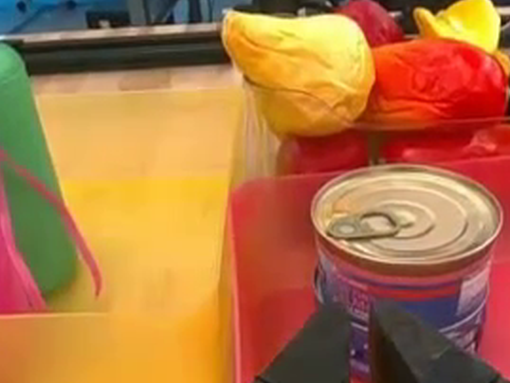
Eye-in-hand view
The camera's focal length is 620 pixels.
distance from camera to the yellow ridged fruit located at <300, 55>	32.4 cm
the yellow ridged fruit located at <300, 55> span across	7.2 cm
